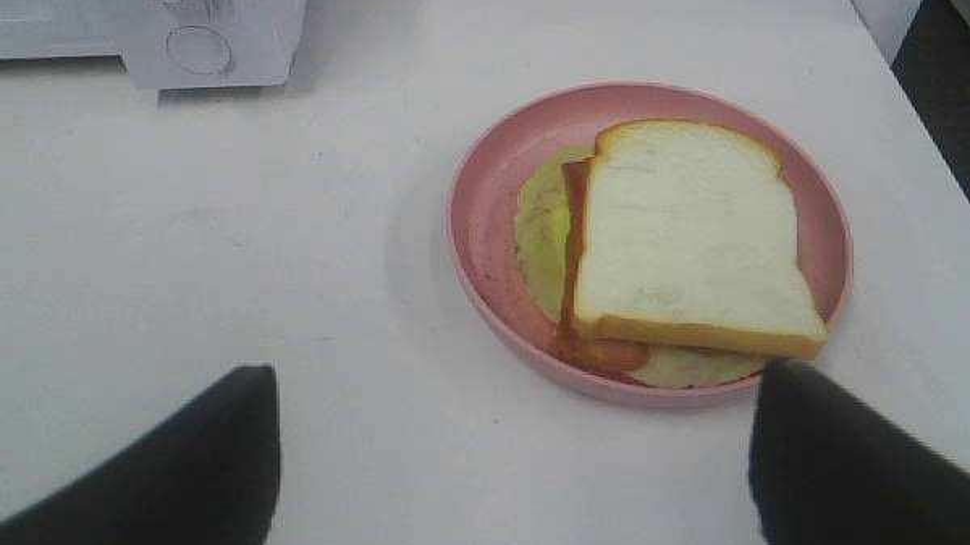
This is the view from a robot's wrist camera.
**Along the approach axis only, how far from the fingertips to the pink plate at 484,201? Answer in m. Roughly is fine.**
0.32

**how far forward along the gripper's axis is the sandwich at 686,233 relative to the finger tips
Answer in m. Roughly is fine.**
0.25

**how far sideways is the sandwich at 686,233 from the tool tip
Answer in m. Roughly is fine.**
right 0.09

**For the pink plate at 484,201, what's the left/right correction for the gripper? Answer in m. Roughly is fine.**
left 0.01

